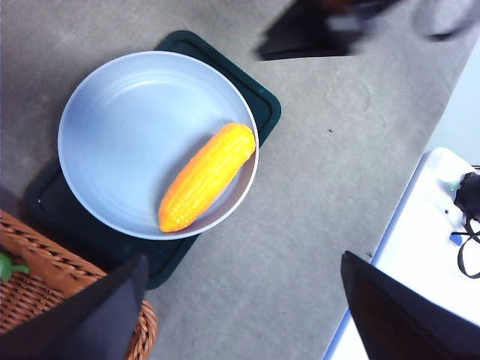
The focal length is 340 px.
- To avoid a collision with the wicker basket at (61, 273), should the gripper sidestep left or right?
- right
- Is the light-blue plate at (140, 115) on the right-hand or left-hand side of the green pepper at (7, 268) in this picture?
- right
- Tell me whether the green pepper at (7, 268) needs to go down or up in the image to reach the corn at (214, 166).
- up
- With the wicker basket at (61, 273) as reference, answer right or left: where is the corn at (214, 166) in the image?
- right
